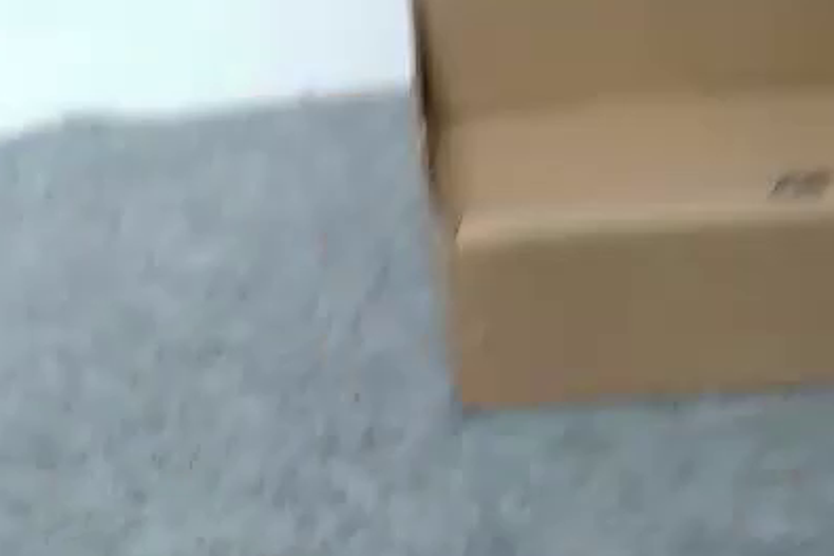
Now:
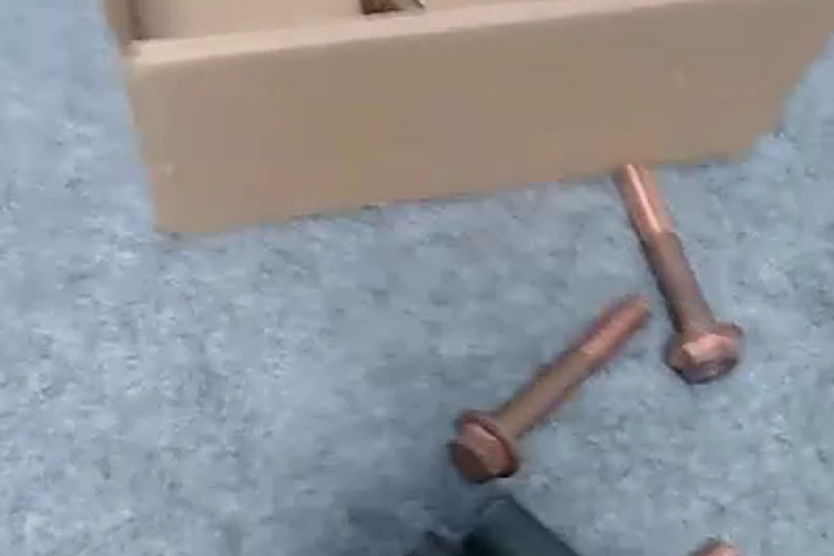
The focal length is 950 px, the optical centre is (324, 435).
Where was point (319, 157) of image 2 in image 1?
[625, 332]
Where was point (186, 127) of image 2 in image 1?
[504, 293]
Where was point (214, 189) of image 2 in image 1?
[517, 358]
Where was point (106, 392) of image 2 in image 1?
[397, 538]
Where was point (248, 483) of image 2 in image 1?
out of view
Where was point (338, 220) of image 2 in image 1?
[634, 403]
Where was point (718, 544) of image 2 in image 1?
out of view
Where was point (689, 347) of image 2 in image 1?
out of view
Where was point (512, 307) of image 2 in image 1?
[830, 494]
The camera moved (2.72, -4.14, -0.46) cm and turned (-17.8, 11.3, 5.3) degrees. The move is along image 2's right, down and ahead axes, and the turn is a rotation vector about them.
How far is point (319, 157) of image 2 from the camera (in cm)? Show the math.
In image 1: (625, 332)
Lens distortion: small
Corrected for the turn = (625, 332) rotated by (17.8, -11.3, -5.3) degrees = (420, 2)
Shift in y = 2 - 157 = -155 px
Pixels from centre = 2 - 435 = -433 px
Depth = (focal length * move down - pixels from centre * move ahead) / shift = (950 * (-4.14) - (-433) * (-0.46)) / (-155) = (-3933 - 199.18) / (-155) = -4132.18 / (-155) = 26.7 cm
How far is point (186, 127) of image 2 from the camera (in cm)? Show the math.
In image 1: (504, 293)
Lens distortion: small
Corrected for the turn = (504, 293) rotated by (17.8, -11.3, -5.3) degrees = (292, -39)
Shift in y = -39 - 127 = -166 px
Pixels from centre = -39 - 435 = -474 px
Depth = (focal length * move down - pixels from centre * move ahead) / shift = (950 * (-4.14) - (-474) * (-0.46)) / (-166) = (-3933 - 218.04) / (-166) = -4151.04 / (-166) = 25.0 cm
